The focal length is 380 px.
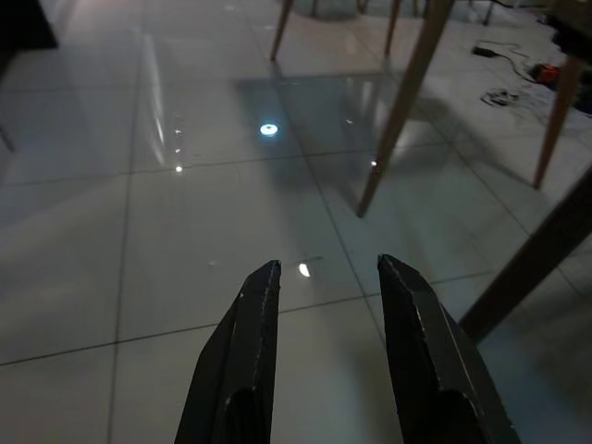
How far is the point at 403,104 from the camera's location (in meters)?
0.821

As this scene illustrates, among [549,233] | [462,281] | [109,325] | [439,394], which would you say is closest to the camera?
[439,394]

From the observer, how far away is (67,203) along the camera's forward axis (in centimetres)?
94.5

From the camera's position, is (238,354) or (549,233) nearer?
(238,354)

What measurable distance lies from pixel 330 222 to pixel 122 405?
597mm

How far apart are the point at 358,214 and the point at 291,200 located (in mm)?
182

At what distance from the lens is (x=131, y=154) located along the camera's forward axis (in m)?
1.089

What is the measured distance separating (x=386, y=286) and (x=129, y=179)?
1042 mm

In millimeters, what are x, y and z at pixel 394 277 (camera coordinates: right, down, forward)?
(24, 14, 95)

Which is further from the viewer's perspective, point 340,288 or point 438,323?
point 340,288

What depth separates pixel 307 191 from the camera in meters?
1.048

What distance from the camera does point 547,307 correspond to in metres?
0.890

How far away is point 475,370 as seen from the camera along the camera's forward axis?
0.226ft

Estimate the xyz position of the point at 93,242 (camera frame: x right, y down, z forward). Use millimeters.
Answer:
(-477, 44, 879)

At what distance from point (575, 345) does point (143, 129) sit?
1.280 metres

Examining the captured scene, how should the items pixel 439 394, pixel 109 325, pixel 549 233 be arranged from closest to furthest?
1. pixel 439 394
2. pixel 549 233
3. pixel 109 325

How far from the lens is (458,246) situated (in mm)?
966

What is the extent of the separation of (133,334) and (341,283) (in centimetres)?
45.0

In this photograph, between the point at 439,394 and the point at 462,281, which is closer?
the point at 439,394

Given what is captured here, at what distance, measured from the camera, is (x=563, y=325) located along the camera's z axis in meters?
0.865

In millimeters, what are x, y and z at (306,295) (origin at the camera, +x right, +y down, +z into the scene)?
(17, 159, 839)

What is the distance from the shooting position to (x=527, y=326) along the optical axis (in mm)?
851

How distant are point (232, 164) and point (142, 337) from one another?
0.541 meters
